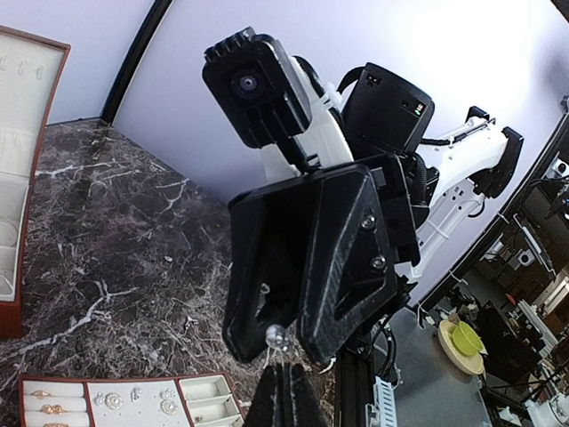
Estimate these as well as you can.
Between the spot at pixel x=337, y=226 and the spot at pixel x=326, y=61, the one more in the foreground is the spot at pixel x=337, y=226.
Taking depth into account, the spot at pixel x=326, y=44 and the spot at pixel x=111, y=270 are 60.6 centimetres apart.
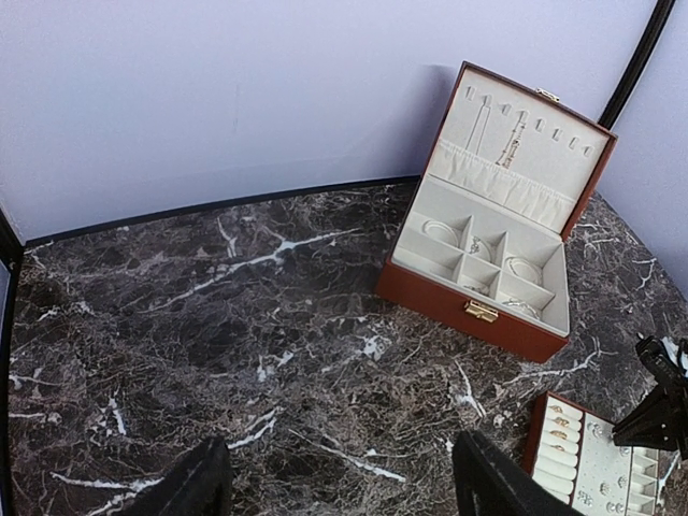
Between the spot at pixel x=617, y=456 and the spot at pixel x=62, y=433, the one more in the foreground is the spot at pixel x=62, y=433.
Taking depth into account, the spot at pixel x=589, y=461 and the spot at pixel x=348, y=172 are 50.8 centimetres apart.
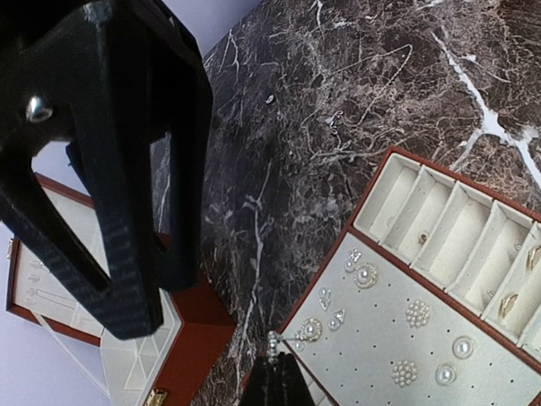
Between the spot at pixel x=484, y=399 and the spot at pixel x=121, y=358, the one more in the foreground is the spot at pixel x=484, y=399.
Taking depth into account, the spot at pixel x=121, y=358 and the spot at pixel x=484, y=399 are 47.3 centimetres apart.
